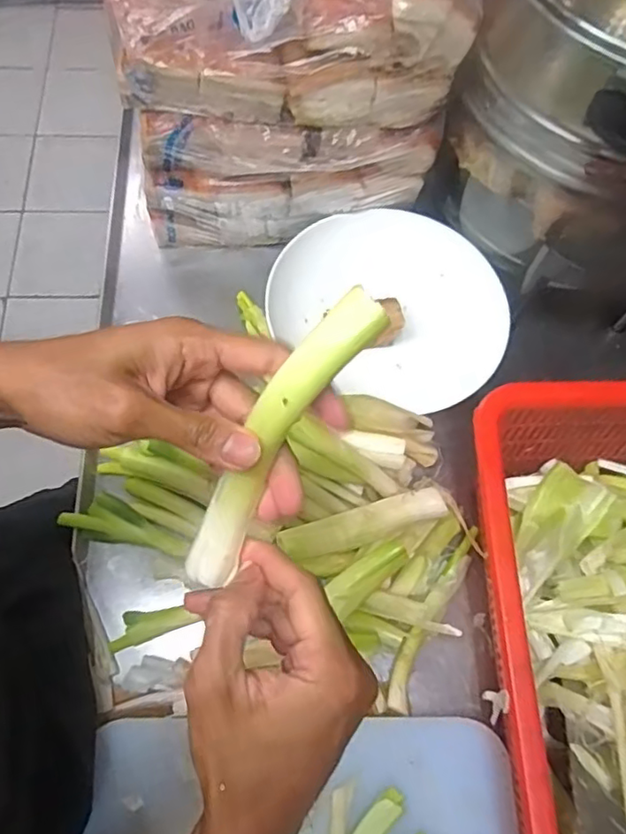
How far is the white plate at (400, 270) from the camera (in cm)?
66.5
